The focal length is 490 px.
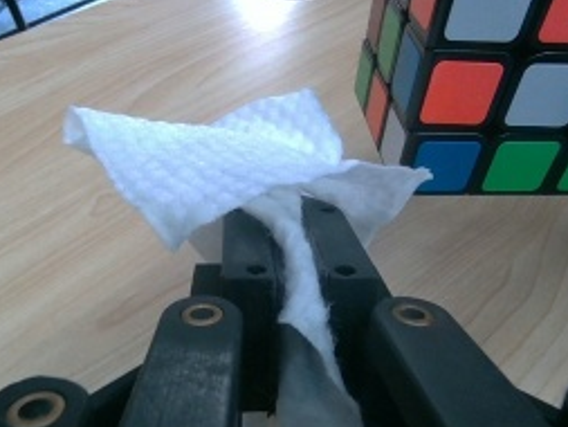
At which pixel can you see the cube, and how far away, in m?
(519,77), 0.107 m

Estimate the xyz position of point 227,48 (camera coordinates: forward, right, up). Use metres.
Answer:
(0.334, -0.039, 0.113)

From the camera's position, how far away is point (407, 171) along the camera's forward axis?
0.108 metres

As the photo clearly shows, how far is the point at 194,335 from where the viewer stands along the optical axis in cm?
6.6

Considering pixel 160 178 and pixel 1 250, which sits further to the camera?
pixel 1 250

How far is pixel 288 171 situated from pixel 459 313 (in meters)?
0.136

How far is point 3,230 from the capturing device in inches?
8.59

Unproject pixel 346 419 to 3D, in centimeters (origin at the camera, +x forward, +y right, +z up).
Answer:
(7.6, 1.0, -3.2)

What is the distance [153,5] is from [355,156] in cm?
21.9

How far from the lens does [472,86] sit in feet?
0.351

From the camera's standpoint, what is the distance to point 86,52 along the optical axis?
0.325 meters

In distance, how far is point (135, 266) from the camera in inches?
8.24

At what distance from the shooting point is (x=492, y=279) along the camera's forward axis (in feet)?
0.709

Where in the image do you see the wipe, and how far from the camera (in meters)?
[230,165], 0.099 meters

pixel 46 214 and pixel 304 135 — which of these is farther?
pixel 46 214

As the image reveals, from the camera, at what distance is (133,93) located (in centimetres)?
29.6

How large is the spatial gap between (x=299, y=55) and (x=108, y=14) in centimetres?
15.3

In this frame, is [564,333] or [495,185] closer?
[495,185]

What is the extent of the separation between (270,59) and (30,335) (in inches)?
8.90
